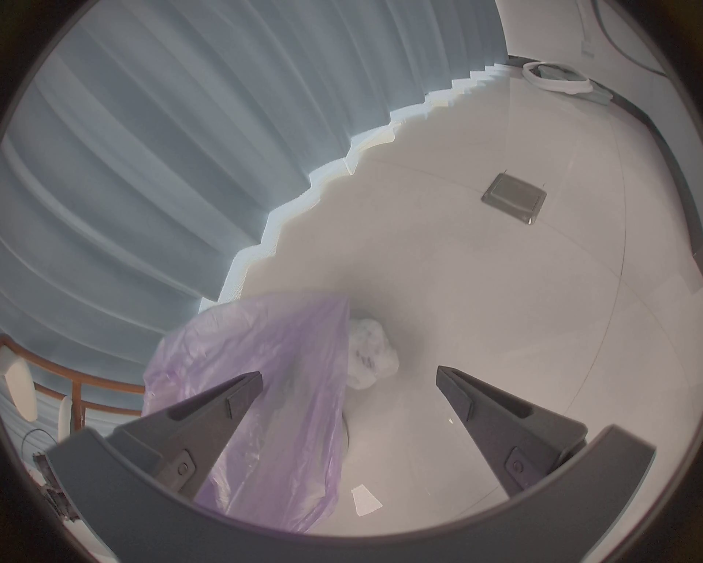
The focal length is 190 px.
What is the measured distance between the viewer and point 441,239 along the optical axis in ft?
1.120

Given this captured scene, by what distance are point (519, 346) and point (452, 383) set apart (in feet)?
0.819

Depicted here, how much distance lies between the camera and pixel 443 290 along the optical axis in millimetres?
302

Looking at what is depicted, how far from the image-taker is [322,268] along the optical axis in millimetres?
434

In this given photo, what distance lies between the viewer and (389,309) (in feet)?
1.083

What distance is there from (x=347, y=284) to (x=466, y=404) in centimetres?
33.1

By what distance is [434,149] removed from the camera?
0.450 meters

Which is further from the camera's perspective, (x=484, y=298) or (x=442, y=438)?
(x=484, y=298)

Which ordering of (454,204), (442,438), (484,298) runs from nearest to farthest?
(442,438)
(484,298)
(454,204)

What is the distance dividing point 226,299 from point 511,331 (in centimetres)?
72.6

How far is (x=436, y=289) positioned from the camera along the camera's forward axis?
30.8cm

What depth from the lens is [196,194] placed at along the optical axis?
0.344 metres

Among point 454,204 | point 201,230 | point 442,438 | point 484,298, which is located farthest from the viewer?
point 201,230

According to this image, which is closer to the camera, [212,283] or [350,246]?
[350,246]

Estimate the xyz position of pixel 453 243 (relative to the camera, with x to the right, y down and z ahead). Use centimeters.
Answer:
(19.3, -7.3, 32.7)

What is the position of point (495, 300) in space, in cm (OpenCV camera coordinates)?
(23.2, 2.8, 25.8)

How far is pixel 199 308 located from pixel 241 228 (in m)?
0.350

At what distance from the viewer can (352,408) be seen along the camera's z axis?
0.931 feet

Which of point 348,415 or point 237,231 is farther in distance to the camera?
point 237,231

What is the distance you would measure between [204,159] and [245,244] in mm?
270

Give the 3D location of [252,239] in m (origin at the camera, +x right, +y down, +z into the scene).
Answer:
(-0.293, -0.125, 0.516)

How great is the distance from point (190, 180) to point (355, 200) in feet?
1.365

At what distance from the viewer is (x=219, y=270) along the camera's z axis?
0.526 meters
